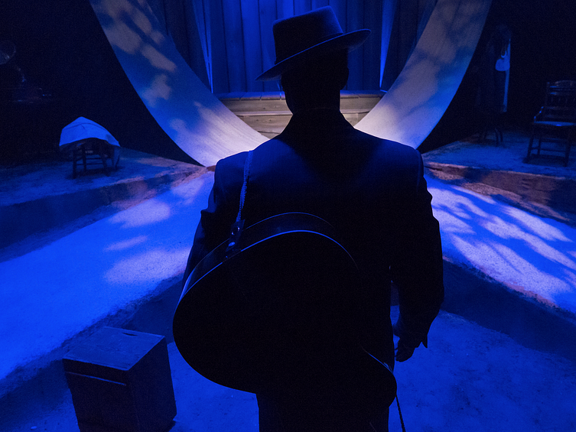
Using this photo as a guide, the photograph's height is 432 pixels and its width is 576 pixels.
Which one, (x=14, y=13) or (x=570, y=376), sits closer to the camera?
(x=570, y=376)

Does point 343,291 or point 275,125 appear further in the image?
point 275,125

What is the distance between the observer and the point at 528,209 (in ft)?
9.67

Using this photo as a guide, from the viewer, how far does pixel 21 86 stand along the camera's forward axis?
4.19 metres

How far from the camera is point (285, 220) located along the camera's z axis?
0.65m

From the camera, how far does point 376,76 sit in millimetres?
6660

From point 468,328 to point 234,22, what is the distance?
6057 mm

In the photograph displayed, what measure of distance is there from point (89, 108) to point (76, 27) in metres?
0.81

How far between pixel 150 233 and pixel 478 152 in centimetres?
317

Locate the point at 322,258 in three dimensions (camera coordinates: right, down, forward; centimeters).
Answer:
(6, 7, 63)

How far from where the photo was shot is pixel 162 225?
9.71 feet

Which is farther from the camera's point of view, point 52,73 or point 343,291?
point 52,73

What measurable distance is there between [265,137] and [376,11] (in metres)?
3.16

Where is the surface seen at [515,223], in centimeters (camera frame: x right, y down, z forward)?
(165, 6, 270)

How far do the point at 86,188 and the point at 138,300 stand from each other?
5.44ft

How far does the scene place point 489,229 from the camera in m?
2.61

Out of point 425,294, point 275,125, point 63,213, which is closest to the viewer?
point 425,294

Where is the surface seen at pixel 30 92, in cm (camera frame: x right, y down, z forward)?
(-255, -123, 420)

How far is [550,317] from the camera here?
187 cm

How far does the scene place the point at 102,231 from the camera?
2937 mm

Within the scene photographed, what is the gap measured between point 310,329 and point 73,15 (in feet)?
15.4

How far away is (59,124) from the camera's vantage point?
4777 mm

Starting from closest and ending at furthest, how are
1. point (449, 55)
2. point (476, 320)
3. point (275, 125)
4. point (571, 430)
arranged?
point (571, 430) < point (476, 320) < point (449, 55) < point (275, 125)
